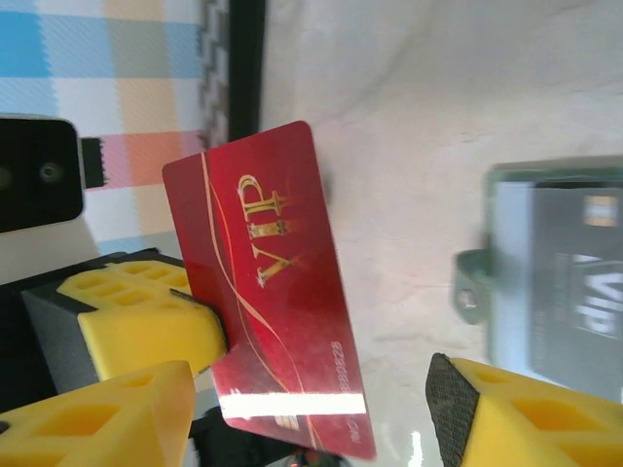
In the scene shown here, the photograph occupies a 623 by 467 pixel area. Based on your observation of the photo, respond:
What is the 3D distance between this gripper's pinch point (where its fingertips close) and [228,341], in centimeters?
3.3

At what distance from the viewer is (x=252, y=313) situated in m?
0.10

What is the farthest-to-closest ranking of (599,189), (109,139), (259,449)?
(109,139) > (259,449) > (599,189)

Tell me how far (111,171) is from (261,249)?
2.067ft

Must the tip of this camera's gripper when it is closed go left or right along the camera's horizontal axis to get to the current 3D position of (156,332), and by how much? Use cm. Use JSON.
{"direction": "left", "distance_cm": 4.4}

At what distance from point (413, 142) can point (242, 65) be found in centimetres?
28.2

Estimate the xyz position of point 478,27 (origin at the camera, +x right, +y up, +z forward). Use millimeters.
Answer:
(83, 101, 184)

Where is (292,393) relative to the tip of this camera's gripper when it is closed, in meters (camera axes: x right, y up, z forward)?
(-0.005, -0.008, 0.011)

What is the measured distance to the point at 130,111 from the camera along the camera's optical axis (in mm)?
627

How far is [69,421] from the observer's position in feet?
0.23

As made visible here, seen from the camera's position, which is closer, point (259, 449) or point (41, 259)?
point (41, 259)

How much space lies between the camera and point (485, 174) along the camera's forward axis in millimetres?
194

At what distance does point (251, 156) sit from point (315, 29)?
11.11 inches

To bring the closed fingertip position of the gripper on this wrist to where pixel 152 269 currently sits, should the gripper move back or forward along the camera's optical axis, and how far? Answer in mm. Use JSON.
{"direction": "forward", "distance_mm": 54}

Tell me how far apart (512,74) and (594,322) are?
0.365 ft

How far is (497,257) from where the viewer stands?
0.18 metres

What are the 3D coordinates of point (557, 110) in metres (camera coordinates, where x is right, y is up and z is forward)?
(0.104, 0.052, 0.157)

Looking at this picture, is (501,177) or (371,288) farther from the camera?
(371,288)

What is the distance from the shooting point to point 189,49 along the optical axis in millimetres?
646

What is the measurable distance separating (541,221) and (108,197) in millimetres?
647

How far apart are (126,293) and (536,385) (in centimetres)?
11.6

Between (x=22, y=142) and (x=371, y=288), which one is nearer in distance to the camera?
(x=22, y=142)

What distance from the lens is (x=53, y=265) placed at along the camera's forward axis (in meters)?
0.15

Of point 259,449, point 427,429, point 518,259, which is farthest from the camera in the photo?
point 259,449

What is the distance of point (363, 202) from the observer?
302 millimetres

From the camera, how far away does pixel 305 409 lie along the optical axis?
0.10m

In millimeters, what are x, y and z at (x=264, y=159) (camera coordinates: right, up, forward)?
(-10, 18, 91)
